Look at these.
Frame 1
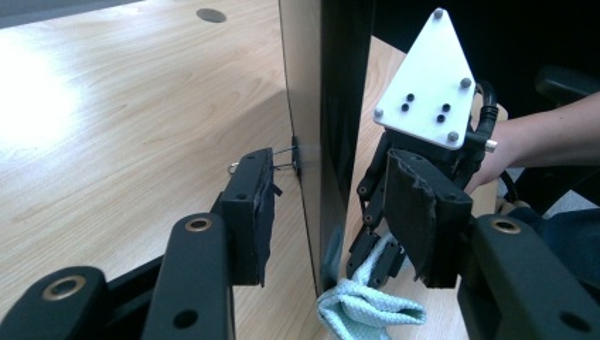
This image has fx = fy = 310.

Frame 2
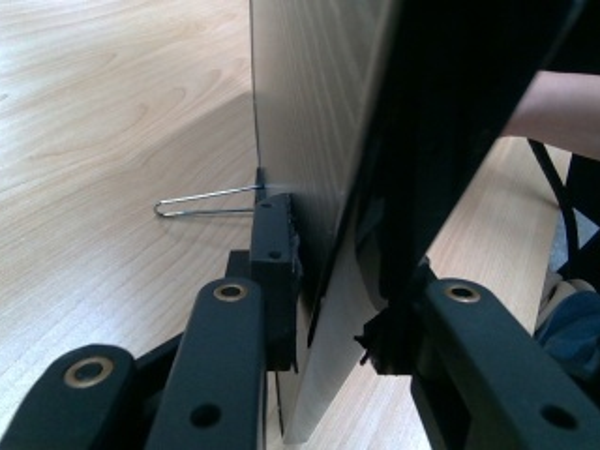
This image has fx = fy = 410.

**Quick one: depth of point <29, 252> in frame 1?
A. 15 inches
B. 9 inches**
B

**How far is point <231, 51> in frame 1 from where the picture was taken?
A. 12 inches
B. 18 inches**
B

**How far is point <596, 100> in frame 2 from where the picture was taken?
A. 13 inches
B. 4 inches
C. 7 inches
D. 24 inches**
A

